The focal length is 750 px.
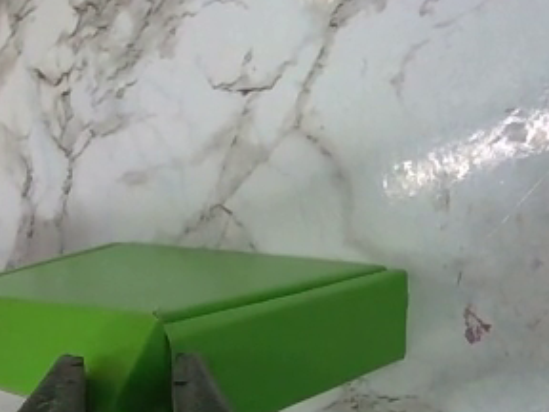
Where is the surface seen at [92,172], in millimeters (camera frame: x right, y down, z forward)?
(-73, -14, 295)

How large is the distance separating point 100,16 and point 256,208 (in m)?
0.10

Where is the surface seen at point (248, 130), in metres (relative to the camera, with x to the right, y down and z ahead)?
(-0.009, -0.023, 0.235)

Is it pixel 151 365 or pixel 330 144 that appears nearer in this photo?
pixel 151 365

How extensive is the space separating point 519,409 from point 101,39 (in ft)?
0.63

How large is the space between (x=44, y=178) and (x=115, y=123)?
0.06 metres

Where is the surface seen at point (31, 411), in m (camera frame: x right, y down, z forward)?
(-0.036, 0.030, 0.106)

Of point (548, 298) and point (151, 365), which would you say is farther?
point (548, 298)

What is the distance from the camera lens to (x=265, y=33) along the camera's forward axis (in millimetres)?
227

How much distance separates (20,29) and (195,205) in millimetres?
132

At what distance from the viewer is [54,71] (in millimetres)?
308

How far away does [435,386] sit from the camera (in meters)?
0.20

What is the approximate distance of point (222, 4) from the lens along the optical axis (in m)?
0.24

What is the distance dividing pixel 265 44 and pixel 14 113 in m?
0.16

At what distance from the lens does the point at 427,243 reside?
0.20m

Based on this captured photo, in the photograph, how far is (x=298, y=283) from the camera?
0.605ft

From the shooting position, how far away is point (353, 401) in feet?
0.71

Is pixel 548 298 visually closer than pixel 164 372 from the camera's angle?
No

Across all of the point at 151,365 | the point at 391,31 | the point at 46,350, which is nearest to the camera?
the point at 151,365

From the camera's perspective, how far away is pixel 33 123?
0.32 meters

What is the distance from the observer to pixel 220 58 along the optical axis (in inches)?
9.49

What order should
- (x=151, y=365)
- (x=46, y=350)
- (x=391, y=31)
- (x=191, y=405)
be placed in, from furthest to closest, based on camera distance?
(x=391, y=31) → (x=46, y=350) → (x=151, y=365) → (x=191, y=405)

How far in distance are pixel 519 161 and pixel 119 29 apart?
0.16 m
